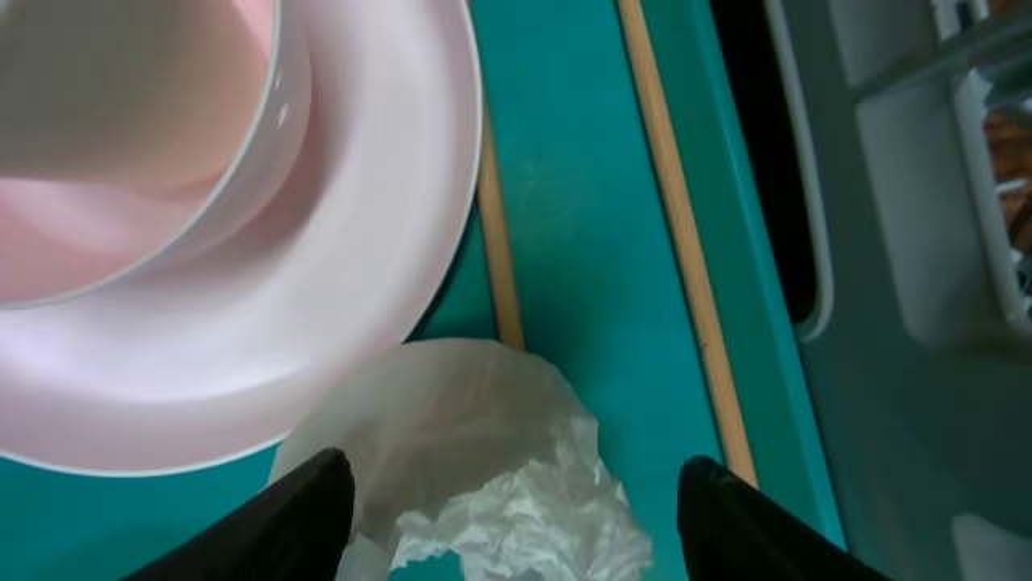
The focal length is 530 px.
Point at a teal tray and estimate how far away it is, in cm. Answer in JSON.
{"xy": [87, 526], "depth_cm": 15.8}
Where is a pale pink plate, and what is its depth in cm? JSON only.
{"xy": [166, 372], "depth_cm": 14.8}
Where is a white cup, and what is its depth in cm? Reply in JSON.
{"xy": [134, 73], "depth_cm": 8.8}
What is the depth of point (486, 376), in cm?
12.7
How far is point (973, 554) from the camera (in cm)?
10.4
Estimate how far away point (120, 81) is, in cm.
8.6
